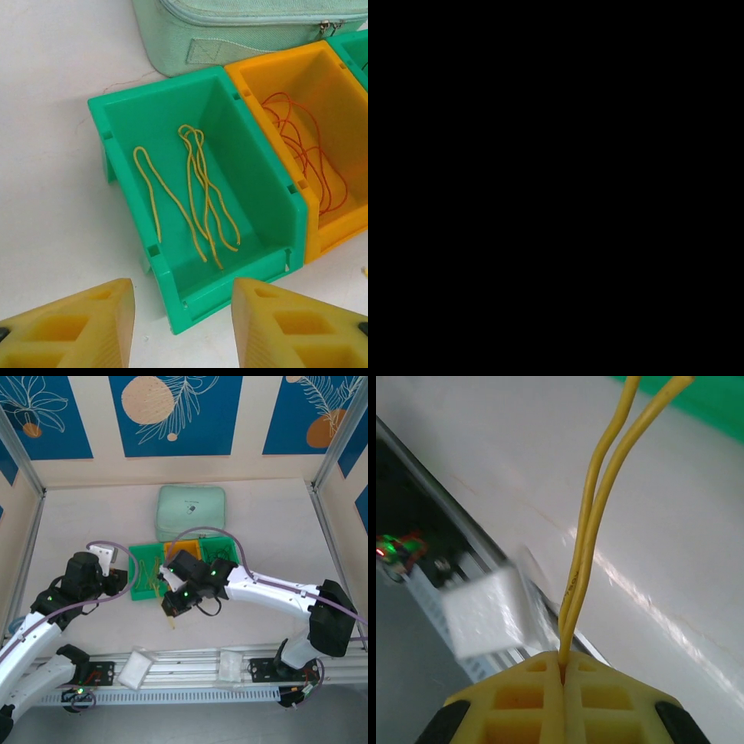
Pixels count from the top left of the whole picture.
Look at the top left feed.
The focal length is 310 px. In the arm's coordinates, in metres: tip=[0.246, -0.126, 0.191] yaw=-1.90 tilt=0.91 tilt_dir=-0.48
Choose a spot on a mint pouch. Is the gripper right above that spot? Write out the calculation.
Mint pouch: pixel (240, 26)
Where the gripper would land: (143, 314)
Offset right in the image ≈ 0.075 m
Offset up in the image ≈ 0.248 m
Image right, in the arm's axes = (cos(yaw), sin(yaw)) = (cos(-1.90), sin(-1.90)) = (-0.323, -0.946)
Image up, in the arm's axes = (-sin(yaw), cos(yaw)) = (0.946, -0.323)
Move = offset right × image right + offset up × image up = 0.075 × (-0.323, -0.946) + 0.248 × (0.946, -0.323) = (0.210, -0.151) m
New position = tip + move = (0.246, -0.126) + (0.210, -0.151) = (0.456, -0.277) m
Distance to move = √(0.210² + (-0.151)²) = 0.259 m
Lined up (within 0.02 m)? 0.259 ≥ 0.02, so no
